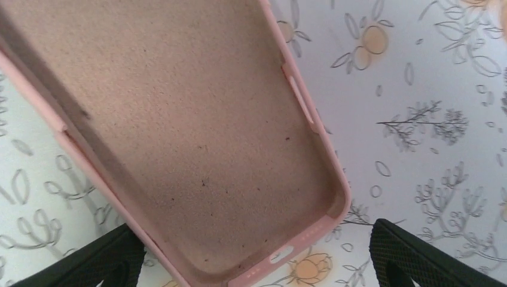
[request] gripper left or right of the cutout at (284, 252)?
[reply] Left.
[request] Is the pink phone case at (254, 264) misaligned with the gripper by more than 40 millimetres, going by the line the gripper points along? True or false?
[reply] False.
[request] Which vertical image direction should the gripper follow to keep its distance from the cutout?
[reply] Up.
